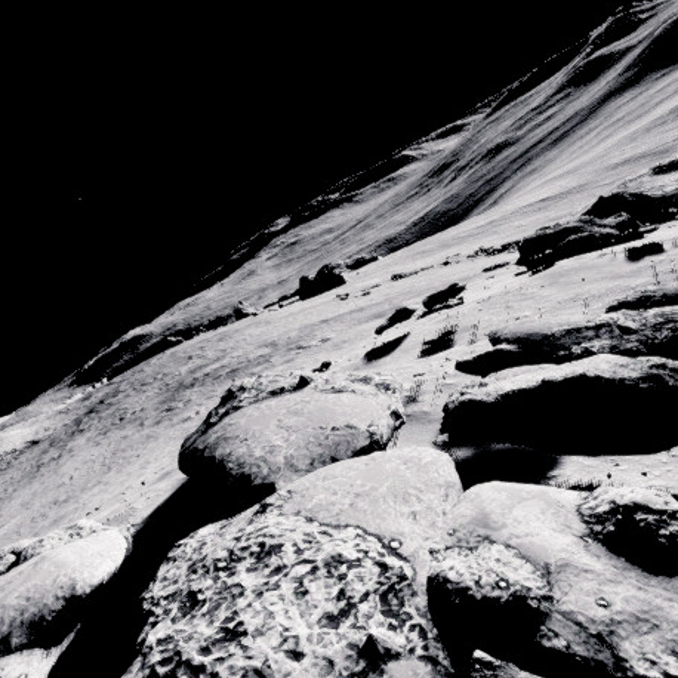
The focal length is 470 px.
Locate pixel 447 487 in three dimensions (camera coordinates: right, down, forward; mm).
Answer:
(494, 684, 2334)

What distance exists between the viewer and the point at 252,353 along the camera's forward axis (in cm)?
2632

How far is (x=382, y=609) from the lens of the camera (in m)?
1.62

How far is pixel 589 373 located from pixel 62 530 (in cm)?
334

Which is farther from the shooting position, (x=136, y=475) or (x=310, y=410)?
(x=136, y=475)

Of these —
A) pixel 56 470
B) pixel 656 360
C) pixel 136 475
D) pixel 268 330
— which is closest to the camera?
pixel 656 360

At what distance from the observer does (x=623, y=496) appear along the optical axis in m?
1.86

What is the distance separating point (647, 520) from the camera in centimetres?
174

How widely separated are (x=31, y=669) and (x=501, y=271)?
1816 centimetres

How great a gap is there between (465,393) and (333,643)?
213 centimetres

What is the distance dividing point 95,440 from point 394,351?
24440mm

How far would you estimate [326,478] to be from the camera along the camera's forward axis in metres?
2.46

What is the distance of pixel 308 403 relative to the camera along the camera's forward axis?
12.0 ft

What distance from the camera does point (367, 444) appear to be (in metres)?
3.18

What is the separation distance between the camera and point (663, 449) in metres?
2.77

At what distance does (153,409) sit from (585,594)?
2692 centimetres

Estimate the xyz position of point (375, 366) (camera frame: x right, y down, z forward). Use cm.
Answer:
(60, 46, 856)

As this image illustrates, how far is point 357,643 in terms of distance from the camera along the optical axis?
1474mm

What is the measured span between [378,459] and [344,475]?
243 mm

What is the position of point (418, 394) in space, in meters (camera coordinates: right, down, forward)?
(0.82, 0.57, 5.20)

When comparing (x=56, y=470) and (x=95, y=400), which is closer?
(x=56, y=470)

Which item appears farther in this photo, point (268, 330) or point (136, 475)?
point (268, 330)

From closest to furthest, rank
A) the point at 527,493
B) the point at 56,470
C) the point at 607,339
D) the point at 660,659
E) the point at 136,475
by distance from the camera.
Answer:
the point at 660,659, the point at 527,493, the point at 607,339, the point at 136,475, the point at 56,470
